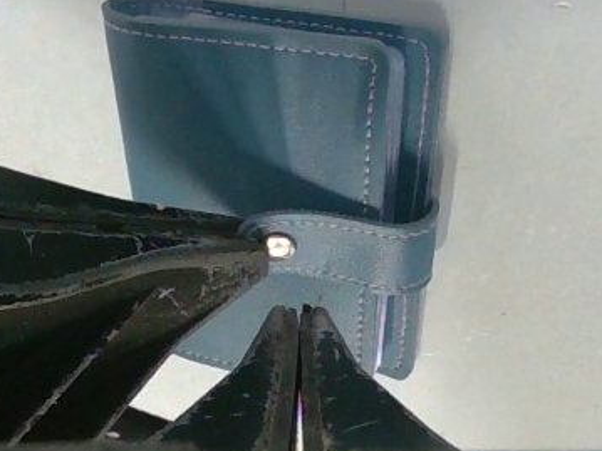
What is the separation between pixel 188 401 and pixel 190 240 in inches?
5.08

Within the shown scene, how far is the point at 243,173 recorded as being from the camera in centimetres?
17.2

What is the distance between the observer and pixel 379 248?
166mm

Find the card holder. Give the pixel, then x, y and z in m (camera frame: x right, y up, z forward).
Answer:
(255, 118), at (-0.010, 0.024, 0.163)

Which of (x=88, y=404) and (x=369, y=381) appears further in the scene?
(x=88, y=404)

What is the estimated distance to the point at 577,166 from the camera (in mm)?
158

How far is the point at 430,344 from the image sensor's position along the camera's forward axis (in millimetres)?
202

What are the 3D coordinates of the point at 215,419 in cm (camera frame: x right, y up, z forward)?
(-1.0, -2.4, 8.7)

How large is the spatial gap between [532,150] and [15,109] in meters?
0.15

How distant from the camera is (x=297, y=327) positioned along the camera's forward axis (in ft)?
0.43

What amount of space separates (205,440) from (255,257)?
87 mm

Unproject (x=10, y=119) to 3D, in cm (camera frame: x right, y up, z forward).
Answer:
(-8.8, 3.2, 22.0)

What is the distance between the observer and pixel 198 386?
25.5 cm

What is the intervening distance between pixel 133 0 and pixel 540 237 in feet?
0.37

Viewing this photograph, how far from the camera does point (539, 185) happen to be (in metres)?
0.16

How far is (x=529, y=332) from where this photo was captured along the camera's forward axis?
0.613ft

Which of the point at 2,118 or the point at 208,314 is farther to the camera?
the point at 2,118
